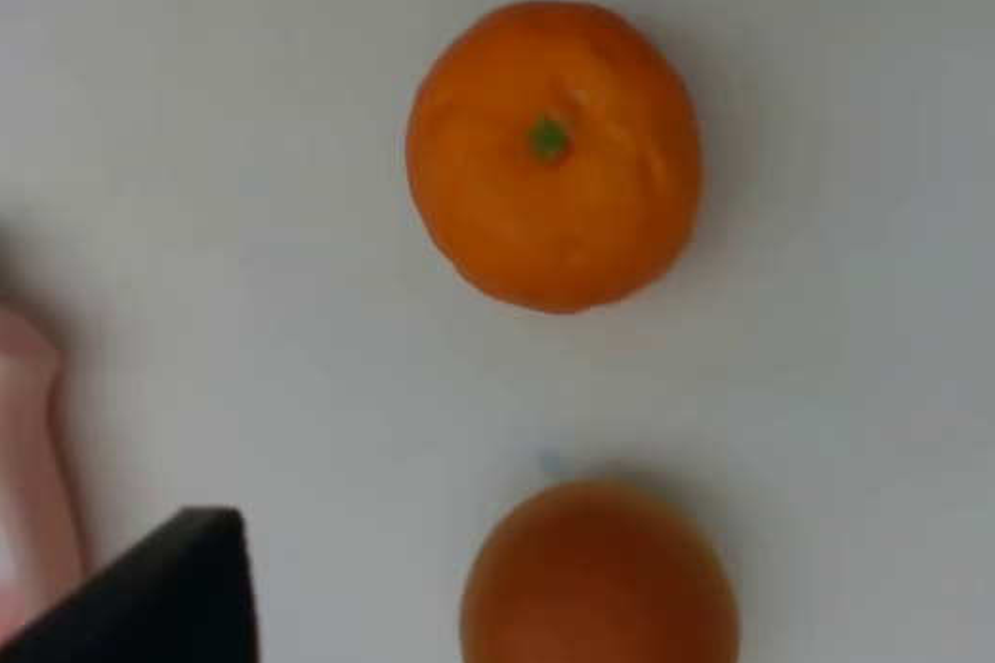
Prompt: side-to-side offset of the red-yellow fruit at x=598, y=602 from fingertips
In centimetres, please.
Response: 0.5 cm to the left

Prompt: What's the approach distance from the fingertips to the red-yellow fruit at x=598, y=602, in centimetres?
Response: about 11.1 cm

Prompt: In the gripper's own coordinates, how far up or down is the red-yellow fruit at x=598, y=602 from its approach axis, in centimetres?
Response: 9.4 cm down

